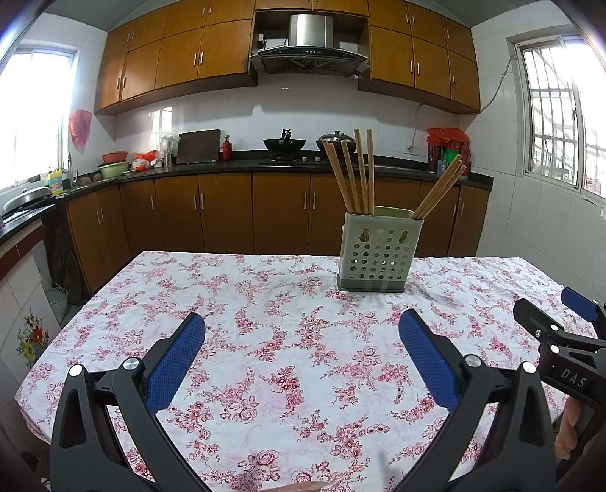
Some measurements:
how much farther point x=361, y=281 is than point x=281, y=381 = 172 mm.
Distance (the wok at x=283, y=145, point x=134, y=177) = 1167 mm.
the wok at x=283, y=145 distance to camera = 1509 mm.
range point x=378, y=391 to point x=361, y=281 = 213 mm.
